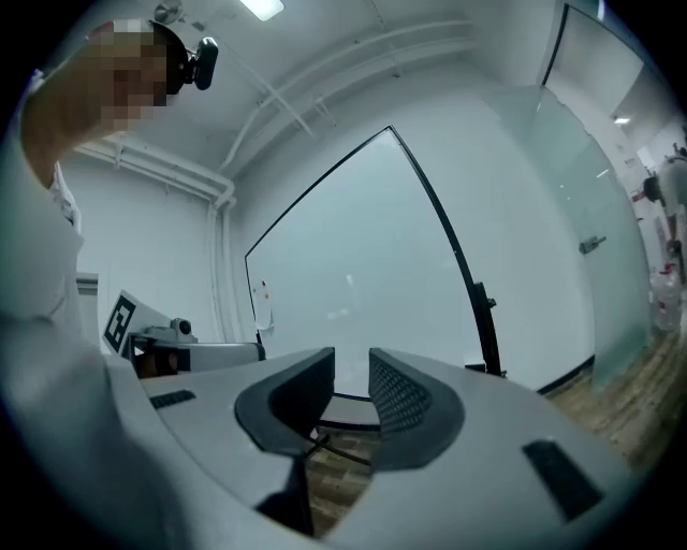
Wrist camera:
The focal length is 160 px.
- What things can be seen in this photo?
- A whiteboard, a glass door, white pipes, a ceiling light, a black-and-white square marker, a wooden-looking floor, gripper jaws and part of a person are in view.
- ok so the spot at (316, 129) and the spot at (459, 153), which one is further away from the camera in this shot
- The spot at (316, 129).
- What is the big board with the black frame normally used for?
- Writing and drawing with markers
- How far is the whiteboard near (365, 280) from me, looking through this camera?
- About 517 mm.
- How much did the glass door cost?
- The photo doesn't show what the glass door cost, so I can't tell.
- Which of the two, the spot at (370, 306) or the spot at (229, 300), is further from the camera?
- The spot at (229, 300).
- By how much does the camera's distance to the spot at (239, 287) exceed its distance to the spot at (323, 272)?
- About 1106 mm.
